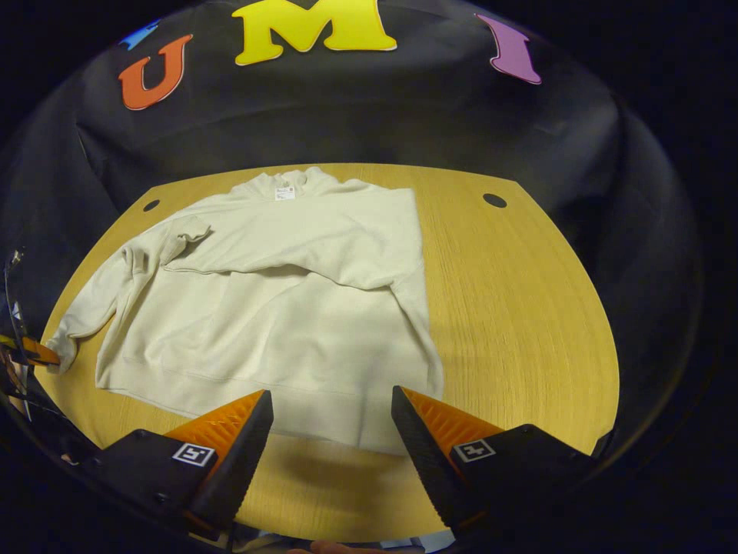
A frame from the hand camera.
estimated depth of pixel column 241, row 224: 0.367 metres
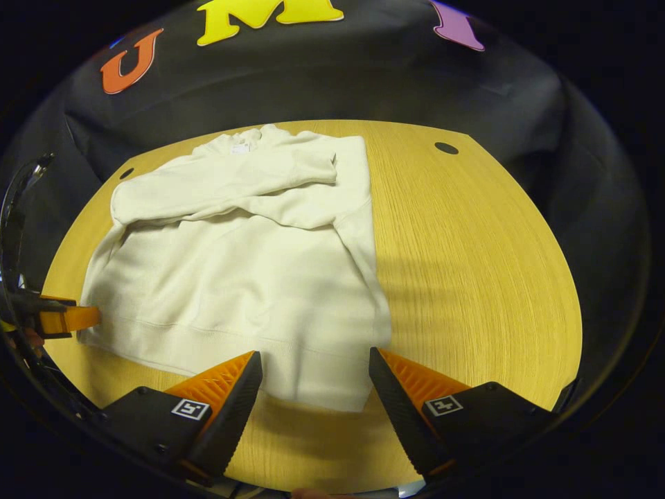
estimated depth of pixel column 200, row 222: 0.248 metres
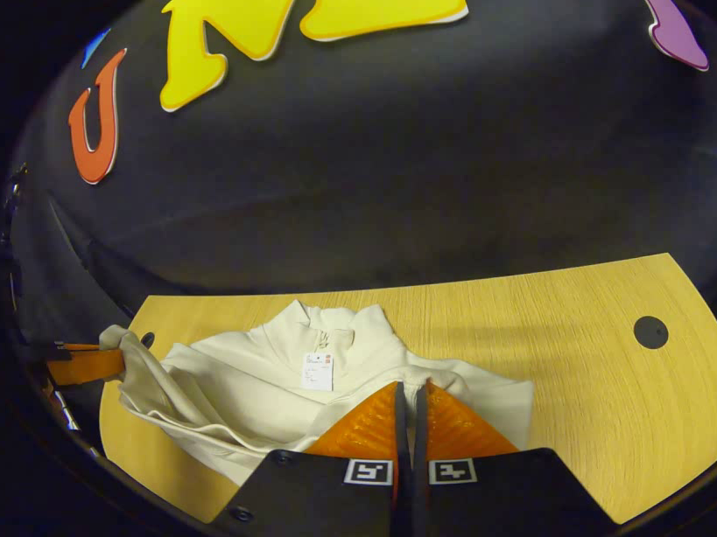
estimated depth of pixel column 454, row 138: 0.234 metres
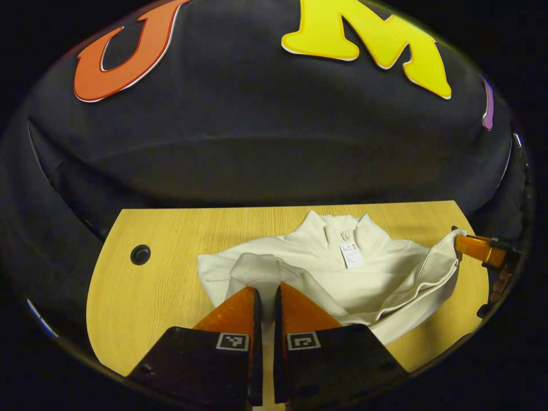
estimated depth of pixel column 321, row 312: 0.088 metres
